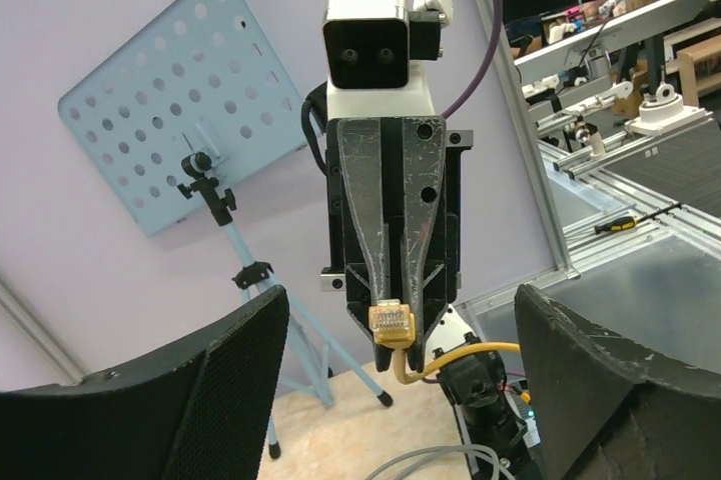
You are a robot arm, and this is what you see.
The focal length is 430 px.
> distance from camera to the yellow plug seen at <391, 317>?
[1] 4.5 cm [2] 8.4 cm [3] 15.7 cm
3
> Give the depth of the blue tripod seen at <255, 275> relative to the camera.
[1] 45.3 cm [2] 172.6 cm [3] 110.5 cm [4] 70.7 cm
4
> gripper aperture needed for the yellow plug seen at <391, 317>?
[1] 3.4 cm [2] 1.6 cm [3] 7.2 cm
2
